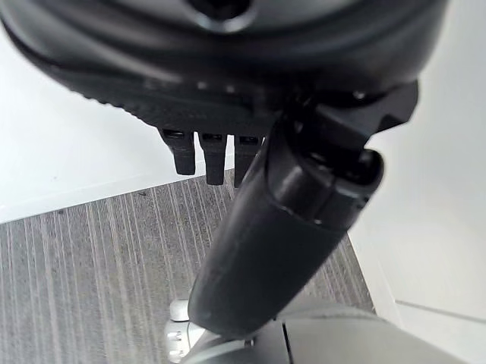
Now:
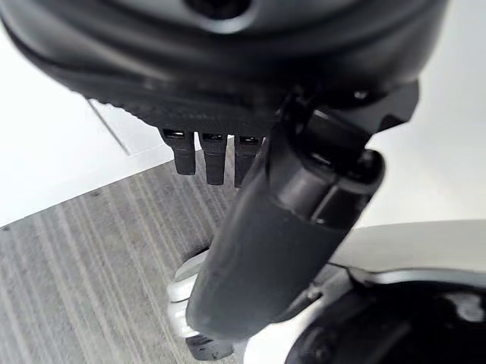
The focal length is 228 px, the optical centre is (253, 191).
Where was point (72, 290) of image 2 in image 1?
[107, 280]
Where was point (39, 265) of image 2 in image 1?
[83, 250]
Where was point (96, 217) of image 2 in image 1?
[139, 215]
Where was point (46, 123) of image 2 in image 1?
[113, 134]
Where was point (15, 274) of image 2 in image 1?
[61, 255]
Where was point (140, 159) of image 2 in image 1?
hidden
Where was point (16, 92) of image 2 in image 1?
[91, 107]
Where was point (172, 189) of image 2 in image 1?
[212, 201]
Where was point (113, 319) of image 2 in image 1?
[137, 317]
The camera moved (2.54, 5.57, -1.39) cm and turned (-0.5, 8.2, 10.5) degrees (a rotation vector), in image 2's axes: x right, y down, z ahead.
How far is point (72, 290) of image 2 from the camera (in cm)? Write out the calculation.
In image 1: (107, 280)
Lens distortion: small
Without the rotation = (107, 280) rotated by (0.5, -8.2, -10.5) degrees = (78, 318)
Shift in y = 318 - 290 = 28 px
Pixels from centre = 318 - 191 = 127 px
Depth = (focal length * move down - pixels from centre * move ahead) / shift = (228 * 5.57 - 127 * (-1.39)) / 28 = (1269.96 - (-176.53)) / 28 = 1446.49 / 28 = 51.7 cm
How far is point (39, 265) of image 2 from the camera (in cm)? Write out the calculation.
In image 1: (83, 250)
Lens distortion: small
Without the rotation = (83, 250) rotated by (0.5, -8.2, -10.5) degrees = (43, 292)
Shift in y = 292 - 265 = 27 px
Pixels from centre = 292 - 191 = 101 px
Depth = (focal length * move down - pixels from centre * move ahead) / shift = (228 * 5.57 - 101 * (-1.39)) / 27 = (1269.96 - (-140.39)) / 27 = 1410.35 / 27 = 52.2 cm
